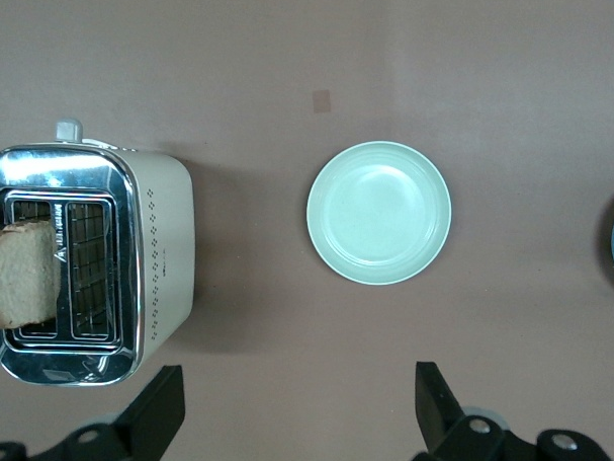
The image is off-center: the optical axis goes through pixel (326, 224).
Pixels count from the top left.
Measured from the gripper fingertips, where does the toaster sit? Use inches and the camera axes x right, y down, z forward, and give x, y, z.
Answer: (-7.6, -3.2, 8.4)
